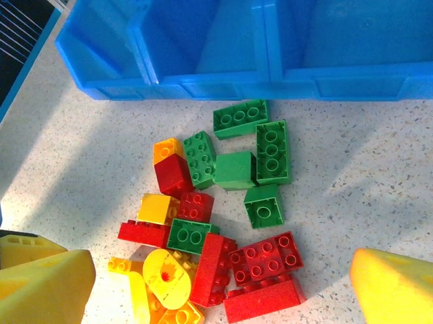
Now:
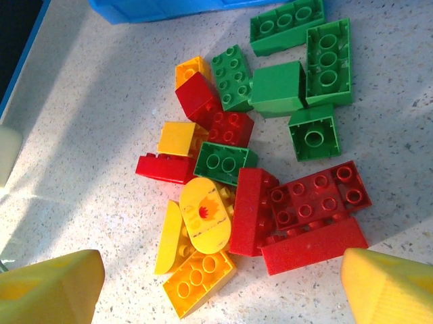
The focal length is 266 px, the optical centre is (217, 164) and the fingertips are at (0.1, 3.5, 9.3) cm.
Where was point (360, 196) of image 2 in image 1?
[295, 260]
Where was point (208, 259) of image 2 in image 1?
[180, 313]
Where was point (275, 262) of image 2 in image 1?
[234, 313]
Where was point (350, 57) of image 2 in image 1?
[287, 149]
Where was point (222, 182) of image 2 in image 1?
[190, 253]
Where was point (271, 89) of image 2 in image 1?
[230, 172]
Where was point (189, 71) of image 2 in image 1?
[164, 150]
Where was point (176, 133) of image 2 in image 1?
[154, 204]
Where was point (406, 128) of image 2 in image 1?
[329, 203]
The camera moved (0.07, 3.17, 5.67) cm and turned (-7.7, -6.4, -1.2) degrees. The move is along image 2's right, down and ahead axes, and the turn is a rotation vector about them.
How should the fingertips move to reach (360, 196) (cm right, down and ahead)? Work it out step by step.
In image 1: (295, 260)
Lens distortion: small
Without the rotation = (295, 260) rotated by (7.7, 6.4, 1.2) degrees = (323, 226)
Parallax in x = 323 − 360 = -37 px
Pixels from centre = 323 − 217 = 106 px
Depth = (focal length × move right − pixels from centre × move ahead) / parallax = (266 × 0.07 − 106 × 5.67) / (-37) = (18.62 − 601.02) / (-37) = -582.4 / (-37) = 15.7 cm
Right of the camera = (x − centre x) × depth / focal length = (360 − 217) × 15.7 / 266 = 8.4 cm
Down from the camera = (y − centre y) × depth / focal length = (196 − 164) × 15.7 / 266 = 1.9 cm
From the fingertips = (right, down, depth) − fingertips = (8.4, 1.9, 15.7) − (0.1, 3.5, 9.3) = (8.3, -1.6, 6.4) cm
Would closing now pinch that exact spot? no
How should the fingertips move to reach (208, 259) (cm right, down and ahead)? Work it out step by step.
In image 1: (180, 313)
Lens distortion: small, but there's too little parallax to triangulate reliably
Depth by eye ≈ 21.0 cm
Right of the camera = (x − centre x) × depth / focal length = (208 − 217) × 21.0 / 266 = -0.7 cm
Down from the camera = (y − centre y) × depth / focal length = (259 − 164) × 21.0 / 266 = 7.5 cm
From the fingertips = (right, down, depth) − fingertips = (-0.7, 7.5, 21.0) − (0.1, 3.5, 9.3) = (-0.8, 4.0, 11.7) cm
Would closing now pinch that exact spot? no
